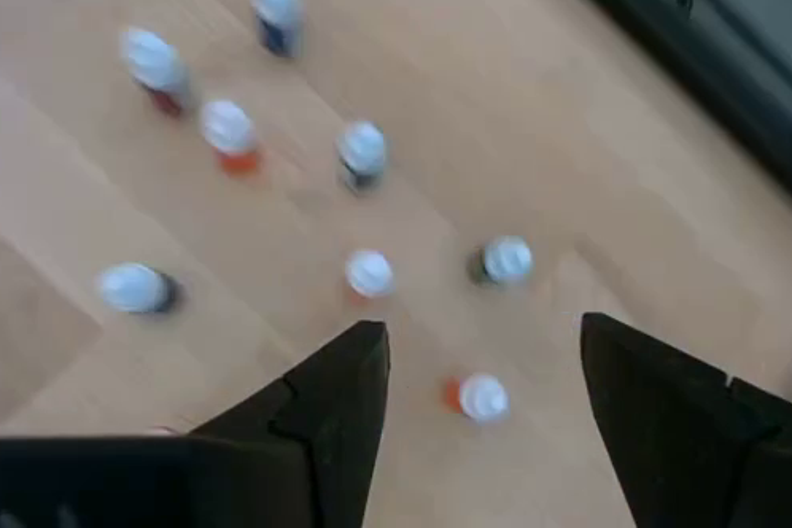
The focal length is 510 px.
Question: How far does the arm still need to advance before the fingertips are even with the cap at pixel x=368, y=267 in inches? Return JSON.
Answer: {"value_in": 3.3}

Question: Is the gripper lined up with the cap at pixel x=368, y=267 to within 0.87in? Return JSON.
Answer: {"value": false}

